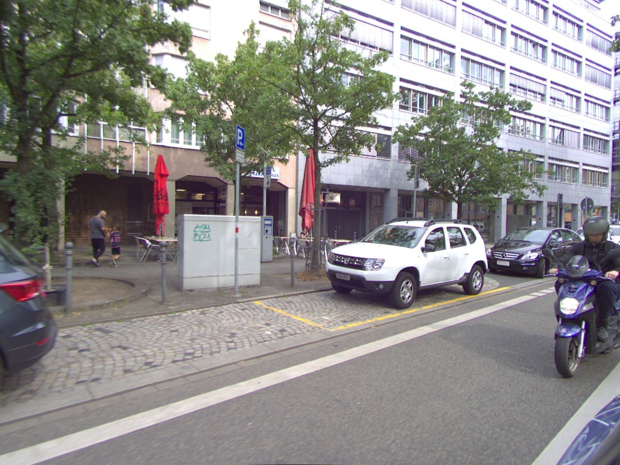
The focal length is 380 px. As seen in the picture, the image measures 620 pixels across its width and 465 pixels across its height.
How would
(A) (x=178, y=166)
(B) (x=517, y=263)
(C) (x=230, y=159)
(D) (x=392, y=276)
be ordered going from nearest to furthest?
(D) (x=392, y=276), (B) (x=517, y=263), (C) (x=230, y=159), (A) (x=178, y=166)

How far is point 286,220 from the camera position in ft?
71.2

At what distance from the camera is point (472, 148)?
1959cm

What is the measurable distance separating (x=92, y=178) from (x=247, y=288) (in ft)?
48.0

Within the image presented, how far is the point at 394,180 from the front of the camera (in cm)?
2524

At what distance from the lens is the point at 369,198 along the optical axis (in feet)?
90.2

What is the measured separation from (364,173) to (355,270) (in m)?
17.4

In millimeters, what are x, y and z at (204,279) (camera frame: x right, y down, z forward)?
(-2168, 922, 7782)

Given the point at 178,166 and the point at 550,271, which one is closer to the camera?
the point at 550,271

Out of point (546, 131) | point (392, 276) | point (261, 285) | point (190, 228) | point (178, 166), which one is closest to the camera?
point (392, 276)

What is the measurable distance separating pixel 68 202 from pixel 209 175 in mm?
6798

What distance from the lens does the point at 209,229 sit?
308 inches

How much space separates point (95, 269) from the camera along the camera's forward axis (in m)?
10.3

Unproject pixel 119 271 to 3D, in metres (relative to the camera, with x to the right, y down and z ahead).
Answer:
(-5.11, 1.00, 10.16)

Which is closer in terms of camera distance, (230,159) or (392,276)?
(392,276)

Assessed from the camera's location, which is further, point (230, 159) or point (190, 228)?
point (230, 159)

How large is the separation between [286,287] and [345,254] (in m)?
1.61

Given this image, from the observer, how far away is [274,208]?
23826mm

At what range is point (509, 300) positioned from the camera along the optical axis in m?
8.23

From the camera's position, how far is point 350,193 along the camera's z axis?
1146 inches

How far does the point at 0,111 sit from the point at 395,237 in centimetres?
812

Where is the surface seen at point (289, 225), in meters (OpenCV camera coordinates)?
(-1.19, -0.40, 21.57)

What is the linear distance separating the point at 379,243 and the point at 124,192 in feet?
52.8
